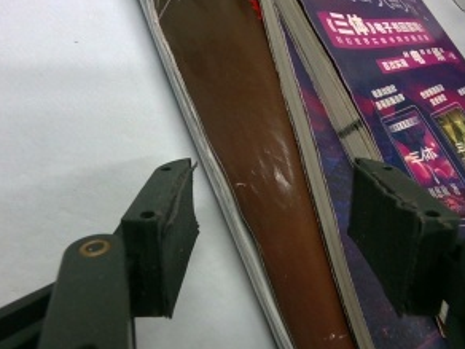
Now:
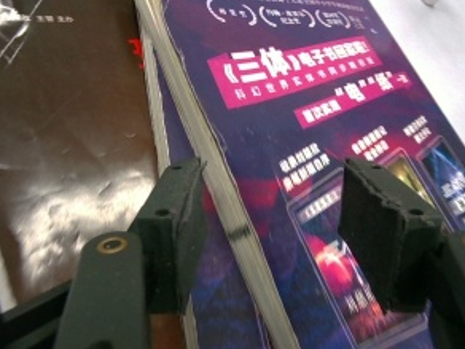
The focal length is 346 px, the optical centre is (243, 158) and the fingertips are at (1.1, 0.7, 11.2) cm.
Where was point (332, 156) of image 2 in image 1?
[406, 96]
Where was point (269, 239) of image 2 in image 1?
[374, 134]
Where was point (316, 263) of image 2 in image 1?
[404, 160]
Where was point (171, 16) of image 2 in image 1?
out of view
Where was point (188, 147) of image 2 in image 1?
[305, 72]
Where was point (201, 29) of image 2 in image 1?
out of view
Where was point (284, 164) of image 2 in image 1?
[374, 93]
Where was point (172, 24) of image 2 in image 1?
out of view
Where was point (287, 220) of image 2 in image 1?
[382, 128]
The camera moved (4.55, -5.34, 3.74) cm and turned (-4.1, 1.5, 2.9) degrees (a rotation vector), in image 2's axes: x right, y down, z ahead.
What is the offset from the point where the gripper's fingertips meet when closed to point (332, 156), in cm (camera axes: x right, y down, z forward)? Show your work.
Same point in image 1: (406, 96)
Lens distortion: small
With the camera's turn undone = (406, 96) rotated by (4.1, -1.5, -2.9) degrees = (394, 63)
Shift in y = 63 - 156 = -93 px
Pixels from centre = 63 - 158 = -95 px
Depth = (focal length * move down - pixels from centre * move ahead) / shift = (346 * (-5.34) - (-95) * 3.74) / (-93) = (-1847.64 - (-355.3)) / (-93) = -1492.34 / (-93) = 16.0 cm
Right of the camera = (x - centre x) * depth / focal length = (332 - 243) * 16.0 / 346 = 4.1 cm
Down from the camera = (y - centre y) * depth / focal length = (156 - 158) * 16.0 / 346 = -0.1 cm
From the fingertips = (right, down, depth) - fingertips = (4.1, -0.1, 16.0) - (1.1, 0.7, 11.2) = (3.0, -0.8, 4.8) cm
Would closing now pinch that exact spot? no
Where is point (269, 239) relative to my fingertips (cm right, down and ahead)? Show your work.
Same point in image 1: (374, 134)
Lens distortion: small
With the camera's turn undone = (374, 134) rotated by (4.1, -1.5, -2.9) degrees = (363, 103)
Shift in y = 103 - 239 = -136 px
Pixels from centre = 103 - 158 = -55 px
Depth = (focal length * move down - pixels from centre * move ahead) / shift = (346 * (-5.34) - (-55) * 3.74) / (-136) = (-1847.64 - (-205.7)) / (-136) = -1641.94 / (-136) = 12.1 cm
Right of the camera = (x - centre x) * depth / focal length = (269 - 243) * 12.1 / 346 = 0.9 cm
Down from the camera = (y - centre y) * depth / focal length = (239 - 158) * 12.1 / 346 = 2.8 cm
From the fingertips = (right, down, depth) - fingertips = (0.9, 2.8, 12.1) - (1.1, 0.7, 11.2) = (-0.2, 2.1, 0.9) cm
Would closing now pinch that exact spot? no
